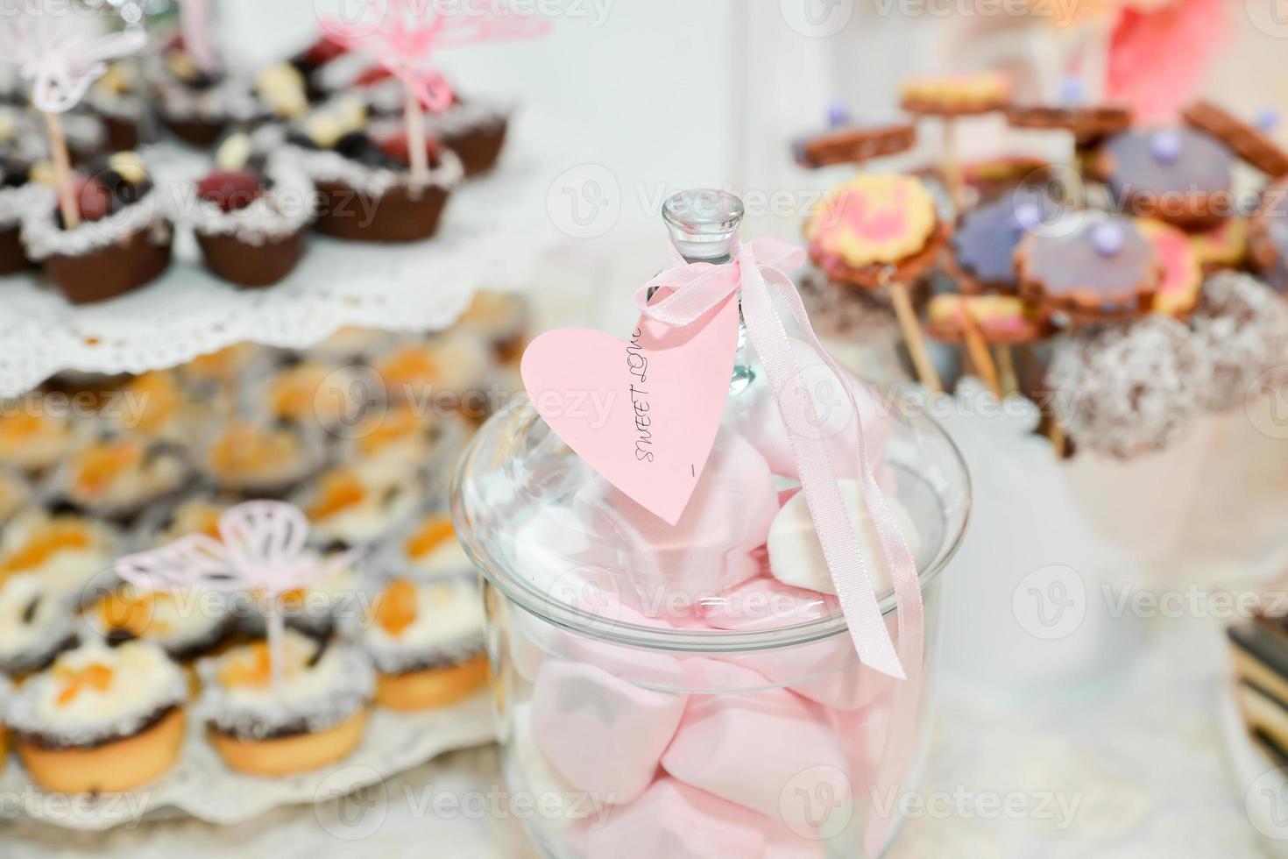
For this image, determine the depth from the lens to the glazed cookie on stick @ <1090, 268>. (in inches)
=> 22.8 in
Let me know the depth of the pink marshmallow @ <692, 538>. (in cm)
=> 48.1 cm
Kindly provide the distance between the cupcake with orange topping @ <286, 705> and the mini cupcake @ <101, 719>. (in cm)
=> 6.1 cm
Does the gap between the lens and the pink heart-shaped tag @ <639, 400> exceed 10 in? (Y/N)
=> Y
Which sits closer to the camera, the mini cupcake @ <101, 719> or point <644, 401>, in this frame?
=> Point <644, 401>
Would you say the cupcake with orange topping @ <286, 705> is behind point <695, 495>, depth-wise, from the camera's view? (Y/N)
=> Y
